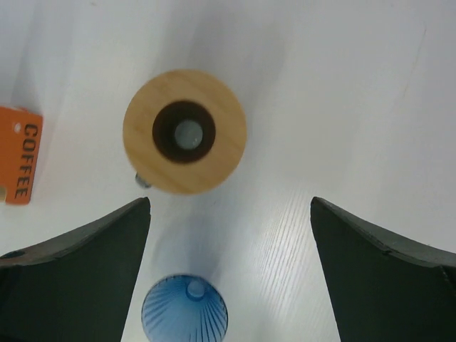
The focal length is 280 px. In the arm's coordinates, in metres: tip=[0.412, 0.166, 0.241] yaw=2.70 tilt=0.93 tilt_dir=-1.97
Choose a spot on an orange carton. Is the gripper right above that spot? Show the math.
Orange carton: pixel (21, 126)
Going straight down, the gripper lands at: (242, 191)
Offset right in the image ≈ -0.275 m
Offset up in the image ≈ 0.085 m
Image right, in the arm's axes = (cos(yaw), sin(yaw)) = (cos(2.70), sin(2.70)) = (-0.904, 0.427)
Image up, in the arm's axes = (-sin(yaw), cos(yaw)) = (-0.427, -0.904)
Move = offset right × image right + offset up × image up = -0.275 × (-0.904, 0.427) + 0.085 × (-0.427, -0.904) = (0.212, -0.194) m
Target = tip + move = (0.412, 0.166) + (0.212, -0.194) = (0.624, -0.028) m
Distance to move = √(0.212² + (-0.194)²) = 0.287 m
Lined up (within 0.02 m)? 0.287 ≥ 0.02, so no
